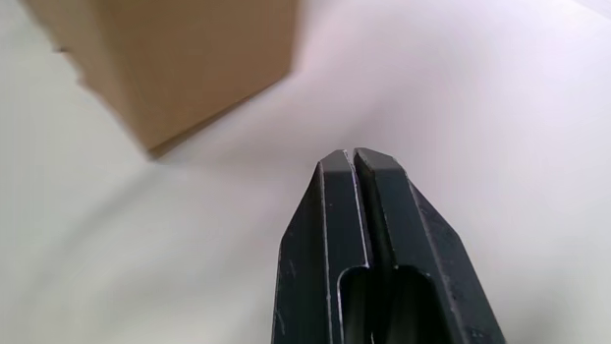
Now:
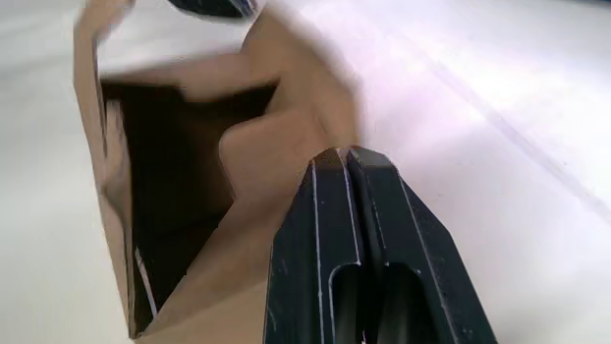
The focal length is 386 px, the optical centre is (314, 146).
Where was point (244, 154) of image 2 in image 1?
out of view
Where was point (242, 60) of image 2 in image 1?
out of view
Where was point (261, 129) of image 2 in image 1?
out of view
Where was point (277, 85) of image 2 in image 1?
out of view
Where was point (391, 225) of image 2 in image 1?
on the gripper
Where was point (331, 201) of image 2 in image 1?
on the gripper
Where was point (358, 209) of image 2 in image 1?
on the gripper
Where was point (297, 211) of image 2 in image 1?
on the gripper
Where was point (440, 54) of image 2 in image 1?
out of view
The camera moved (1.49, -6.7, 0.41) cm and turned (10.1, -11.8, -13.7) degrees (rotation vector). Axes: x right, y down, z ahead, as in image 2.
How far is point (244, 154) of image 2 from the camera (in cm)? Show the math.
Match in image 1: out of view, so can't triangulate
Estimated depth ≈ 11.0 cm
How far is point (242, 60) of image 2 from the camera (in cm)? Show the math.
Match in image 1: out of view, so can't triangulate
Estimated depth ≈ 14.2 cm
